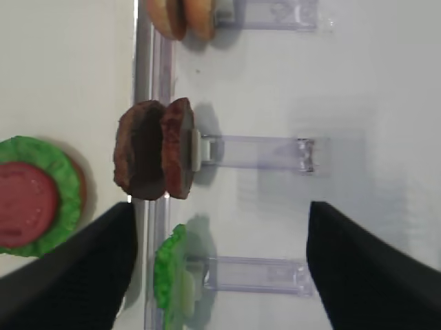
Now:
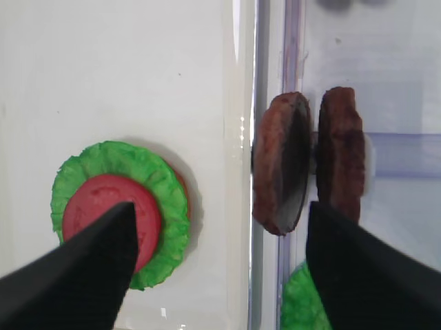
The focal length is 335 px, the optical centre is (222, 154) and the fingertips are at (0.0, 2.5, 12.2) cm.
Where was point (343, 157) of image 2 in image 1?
[166, 135]
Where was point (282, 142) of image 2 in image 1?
[132, 129]
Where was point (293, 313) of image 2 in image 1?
[163, 274]
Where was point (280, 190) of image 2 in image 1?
[132, 162]
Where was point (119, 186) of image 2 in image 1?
[24, 171]
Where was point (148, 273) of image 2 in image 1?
[46, 243]
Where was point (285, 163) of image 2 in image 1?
[137, 145]
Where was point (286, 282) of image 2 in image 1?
[158, 249]
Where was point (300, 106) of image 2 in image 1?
[156, 110]
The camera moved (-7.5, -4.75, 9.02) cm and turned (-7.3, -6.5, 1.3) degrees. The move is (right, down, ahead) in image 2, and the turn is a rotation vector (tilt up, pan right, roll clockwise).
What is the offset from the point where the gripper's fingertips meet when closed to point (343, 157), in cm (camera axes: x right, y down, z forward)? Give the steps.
Same point in image 1: (166, 135)
Lens distortion: small
With the camera's turn undone = (166, 135) rotated by (7.3, 6.5, -1.3) degrees = (203, 93)
Parallax in x = 203 − 343 = -140 px
Pixels from centre = 203 − 222 = -19 px
Depth = (focal length × move right − pixels from centre × move ahead) ÷ parallax = (335 × (-7.5) − (-19) × 9.02) ÷ (-140) = (-2512.5 − (-171.38)) ÷ (-140) = -2341.12 ÷ (-140) = 16.7 cm
Right of the camera = (x − centre x) × depth ÷ focal length = (343 − 222) × 16.7 ÷ 335 = 6.0 cm
Down from the camera = (y − centre y) × depth ÷ focal length = (157 − 154) × 16.7 ÷ 335 = 0.1 cm
Offset = (right, down, depth) − fingertips = (6.0, 0.1, 16.7) − (0.0, 2.5, 12.2) = (6.0, -2.4, 4.5) cm
Is that point where the fingertips would close? no
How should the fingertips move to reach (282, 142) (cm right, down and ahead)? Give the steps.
Same point in image 1: (132, 129)
Lens distortion: small
With the camera's turn undone = (132, 129) rotated by (7.3, 6.5, -1.3) degrees = (170, 88)
Parallax in x = 170 − 282 = -112 px
Pixels from centre = 170 − 222 = -52 px
Depth = (focal length × move right − pixels from centre × move ahead) ÷ parallax = (335 × (-7.5) − (-52) × 9.02) ÷ (-112) = (-2512.5 − (-469.04)) ÷ (-112) = -2043.46 ÷ (-112) = 18.2 cm
Right of the camera = (x − centre x) × depth ÷ focal length = (282 − 222) × 18.2 ÷ 335 = 3.3 cm
Down from the camera = (y − centre y) × depth ÷ focal length = (142 − 154) × 18.2 ÷ 335 = -0.7 cm
Offset = (right, down, depth) − fingertips = (3.3, -0.7, 18.2) − (0.0, 2.5, 12.2) = (3.3, -3.2, 6.0) cm
Is that point where the fingertips would close? no
